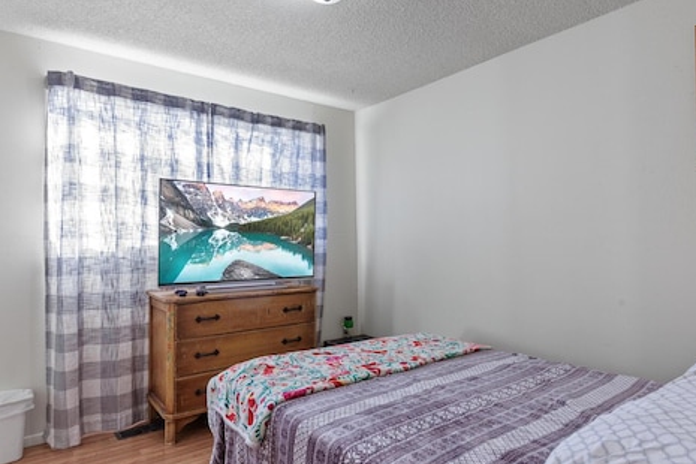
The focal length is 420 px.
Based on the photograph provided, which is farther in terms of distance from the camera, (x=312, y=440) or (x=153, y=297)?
(x=153, y=297)

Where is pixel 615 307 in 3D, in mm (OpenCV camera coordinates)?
(1454, 416, 2323)

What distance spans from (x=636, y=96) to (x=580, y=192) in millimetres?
545

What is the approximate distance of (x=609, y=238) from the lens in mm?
2360

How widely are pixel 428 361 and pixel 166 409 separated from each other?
166cm

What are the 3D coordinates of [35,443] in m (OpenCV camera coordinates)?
(-1.91, 1.29, 2.44)

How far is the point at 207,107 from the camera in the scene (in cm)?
311

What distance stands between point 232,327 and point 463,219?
179 centimetres

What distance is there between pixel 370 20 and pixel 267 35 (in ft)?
2.06

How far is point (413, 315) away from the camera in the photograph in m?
3.45

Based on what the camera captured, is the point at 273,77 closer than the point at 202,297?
No

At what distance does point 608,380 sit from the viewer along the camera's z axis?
186 cm

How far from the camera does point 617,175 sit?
7.69 ft

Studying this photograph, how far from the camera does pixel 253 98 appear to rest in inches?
135

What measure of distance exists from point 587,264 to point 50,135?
326cm

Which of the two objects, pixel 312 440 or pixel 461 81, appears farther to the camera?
pixel 461 81

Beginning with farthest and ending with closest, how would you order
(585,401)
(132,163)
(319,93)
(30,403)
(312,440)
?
(319,93) > (132,163) > (30,403) > (585,401) > (312,440)

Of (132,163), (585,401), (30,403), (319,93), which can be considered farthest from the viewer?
(319,93)

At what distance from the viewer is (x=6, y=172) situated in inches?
96.2

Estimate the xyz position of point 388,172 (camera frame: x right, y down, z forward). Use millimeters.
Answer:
(347, -508, 3727)

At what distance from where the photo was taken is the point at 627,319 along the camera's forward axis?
2274 millimetres

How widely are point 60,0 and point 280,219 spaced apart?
1.80 meters

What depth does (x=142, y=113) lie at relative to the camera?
285 centimetres
